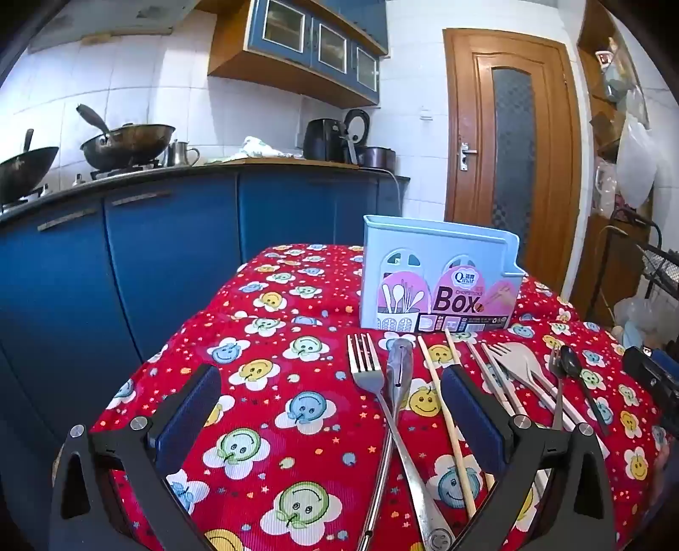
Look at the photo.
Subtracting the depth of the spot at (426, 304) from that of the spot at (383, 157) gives 115.7 centimetres.
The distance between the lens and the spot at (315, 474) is 12.2 centimetres.
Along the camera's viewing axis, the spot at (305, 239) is 96.8 centimetres out.
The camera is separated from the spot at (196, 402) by 8.1 centimetres.
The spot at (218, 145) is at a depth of 102.0 centimetres.
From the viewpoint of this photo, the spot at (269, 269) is 41.2 centimetres away.
